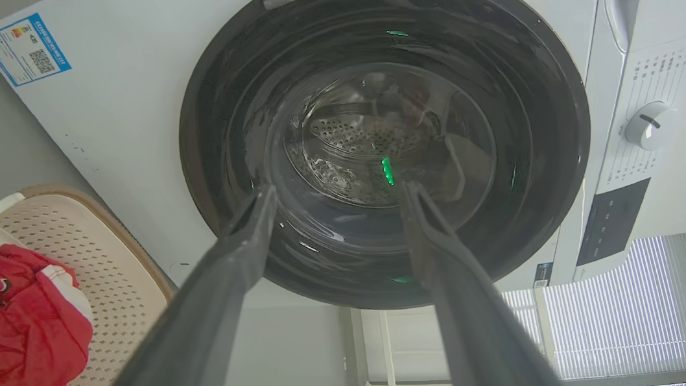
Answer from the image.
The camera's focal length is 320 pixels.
Q1. how far away is the spot at (164, 60) from the camera in this shot
Roughly is fine.
A1. Somewhere near 0.38 m.

Q2. Tell me how far into the scene the spot at (449, 196) sits, measured from the camera. Roughly is fine.
A2. The camera is 0.48 m from the spot at (449, 196).

Q3. Let me know the depth of the basket. Roughly is fine.
A3. Maybe 0.47 m.

